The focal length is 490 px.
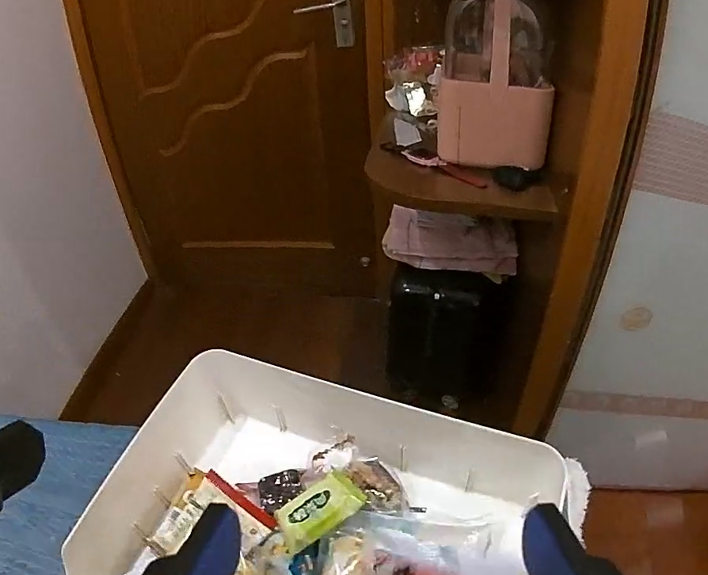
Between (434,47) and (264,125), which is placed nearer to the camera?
(434,47)

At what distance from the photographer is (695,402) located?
30.43 inches

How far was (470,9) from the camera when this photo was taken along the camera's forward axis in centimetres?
61.6

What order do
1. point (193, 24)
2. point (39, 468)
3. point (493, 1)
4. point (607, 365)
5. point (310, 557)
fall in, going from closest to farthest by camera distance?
point (39, 468) < point (310, 557) < point (493, 1) < point (607, 365) < point (193, 24)

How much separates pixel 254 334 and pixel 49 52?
1.12m

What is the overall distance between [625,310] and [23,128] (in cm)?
145.4

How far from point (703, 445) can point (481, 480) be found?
86.3cm

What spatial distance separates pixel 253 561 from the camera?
0.31 meters

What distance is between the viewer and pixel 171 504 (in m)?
0.38

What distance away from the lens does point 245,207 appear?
58.65 inches

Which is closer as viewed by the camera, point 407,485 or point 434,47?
point 407,485

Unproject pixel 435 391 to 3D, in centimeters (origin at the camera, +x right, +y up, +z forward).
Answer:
(20.5, -26.1, 119.0)

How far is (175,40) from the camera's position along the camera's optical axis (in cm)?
116.6

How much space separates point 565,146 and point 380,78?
65.5 cm

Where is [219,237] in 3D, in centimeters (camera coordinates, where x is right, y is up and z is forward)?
(-44.7, 17.5, 158.1)

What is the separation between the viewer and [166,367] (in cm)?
144.5

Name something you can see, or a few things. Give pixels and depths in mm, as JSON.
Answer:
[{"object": "green packet", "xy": [317, 508], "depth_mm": 331}]

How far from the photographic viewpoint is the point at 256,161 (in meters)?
1.38
